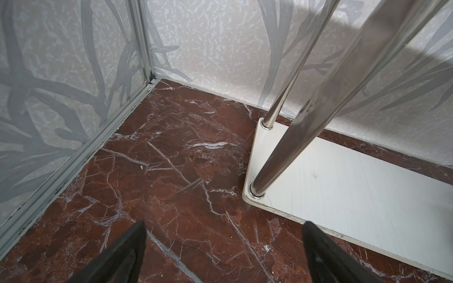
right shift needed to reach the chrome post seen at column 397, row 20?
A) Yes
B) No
A)
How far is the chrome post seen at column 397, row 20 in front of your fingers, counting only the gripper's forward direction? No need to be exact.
4 centimetres
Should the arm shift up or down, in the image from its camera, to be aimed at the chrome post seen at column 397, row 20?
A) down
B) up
B)
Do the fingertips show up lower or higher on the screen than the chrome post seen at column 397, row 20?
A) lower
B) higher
A)
